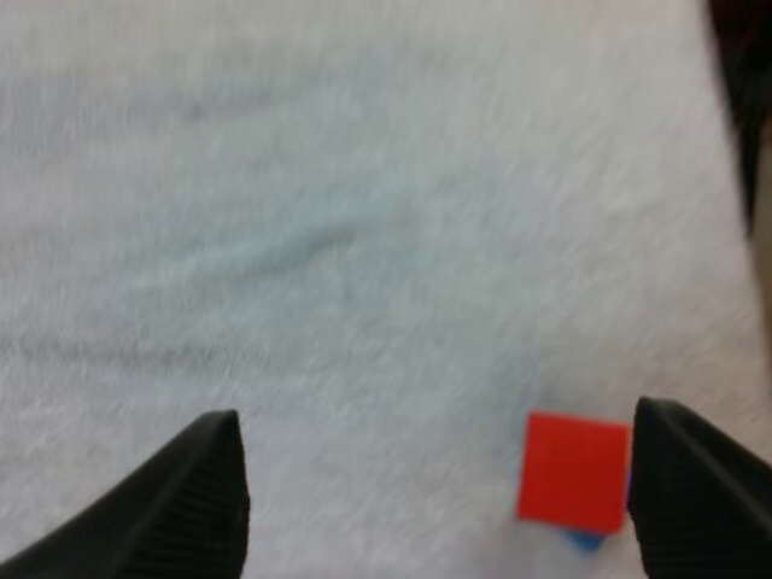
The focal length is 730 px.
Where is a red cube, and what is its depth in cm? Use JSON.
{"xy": [575, 472], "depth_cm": 28.6}
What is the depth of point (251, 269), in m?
0.41
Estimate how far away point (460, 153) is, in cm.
41.8
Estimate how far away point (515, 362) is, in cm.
38.0
